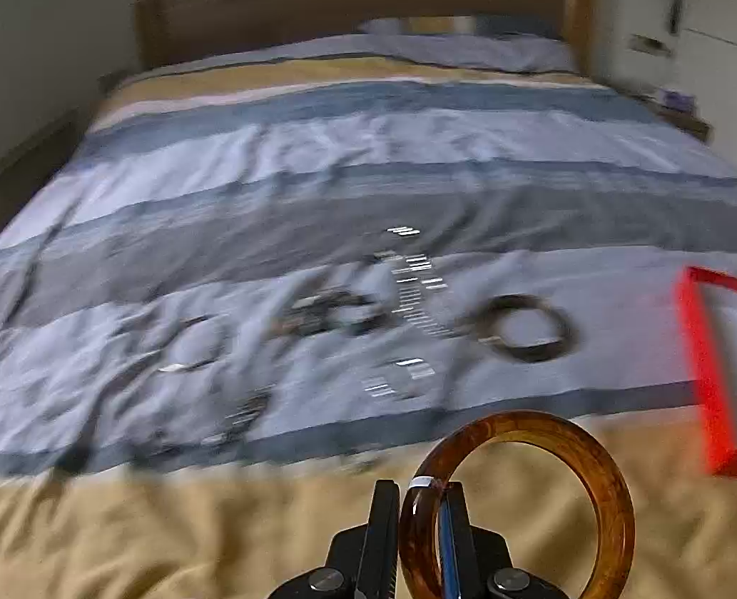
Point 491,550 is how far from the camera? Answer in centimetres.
about 8.0cm
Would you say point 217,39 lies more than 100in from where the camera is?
no
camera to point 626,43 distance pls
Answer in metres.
about 1.525m
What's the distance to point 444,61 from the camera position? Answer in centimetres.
about 132.7cm
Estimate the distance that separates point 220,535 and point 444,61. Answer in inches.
about 58.9in
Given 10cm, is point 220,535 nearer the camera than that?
no
